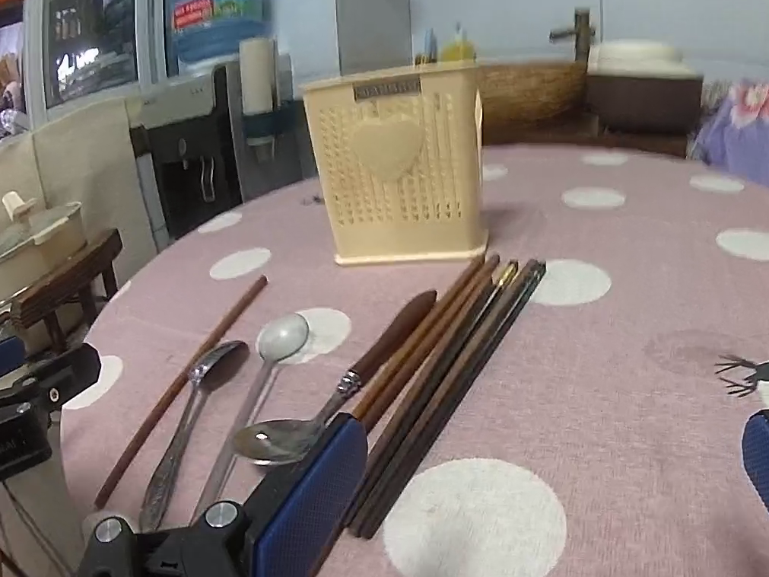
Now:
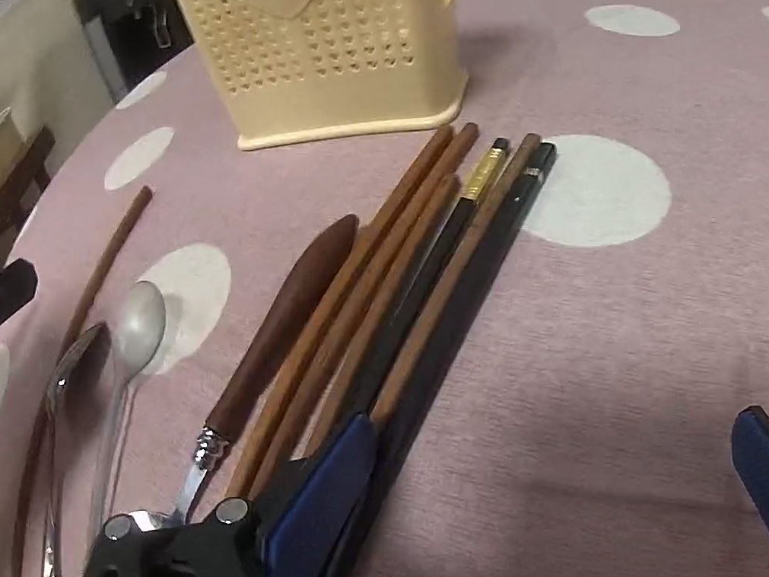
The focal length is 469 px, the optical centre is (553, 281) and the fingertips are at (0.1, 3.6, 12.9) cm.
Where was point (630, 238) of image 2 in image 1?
[589, 300]
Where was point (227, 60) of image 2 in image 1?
[342, 201]
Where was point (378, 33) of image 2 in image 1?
[443, 197]
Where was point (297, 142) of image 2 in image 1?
[382, 262]
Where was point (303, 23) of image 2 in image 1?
[398, 186]
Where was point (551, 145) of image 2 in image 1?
[543, 265]
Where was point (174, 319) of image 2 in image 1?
[311, 336]
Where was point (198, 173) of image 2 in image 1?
[306, 274]
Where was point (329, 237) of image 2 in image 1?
[420, 299]
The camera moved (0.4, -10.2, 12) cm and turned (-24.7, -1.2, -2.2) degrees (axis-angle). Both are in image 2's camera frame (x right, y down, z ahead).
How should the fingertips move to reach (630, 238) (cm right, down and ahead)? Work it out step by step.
In image 1: (589, 300)
Lens distortion: small
Without the rotation = (589, 300) rotated by (24.7, 1.2, 2.2) degrees = (606, 90)
Shift in y = 90 - 238 = -148 px
Pixels from centre = 90 - 281 = -191 px
Depth = (focal length * move down - pixels from centre * move ahead) / shift = (469 * (-10.2) - (-191) * 12) / (-148) = (-4783.8 - (-2292)) / (-148) = -2491.8 / (-148) = 16.8 cm
Right of the camera = (x - centre x) * depth / focal length = (630 - 553) * 16.8 / 469 = 2.8 cm
Down from the camera = (y - centre y) * depth / focal length = (238 - 281) * 16.8 / 469 = -1.5 cm
From the fingertips = (right, down, depth) - fingertips = (2.8, -1.5, 16.8) - (0.1, 3.6, 12.9) = (2.7, -5.1, 3.9) cm
Between the fingers? no
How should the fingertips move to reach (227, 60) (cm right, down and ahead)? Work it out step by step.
In image 1: (342, 201)
Lens distortion: too large to triangulate
Depth by eye: about 17.1 cm
Right of the camera: about -16.2 cm
Down from the camera: about -11.0 cm
From the fingertips = (right, down, depth) - fingertips = (-16.2, -11.0, 17.1) - (0.1, 3.6, 12.9) = (-16.3, -14.6, 4.2) cm
Between the fingers? no
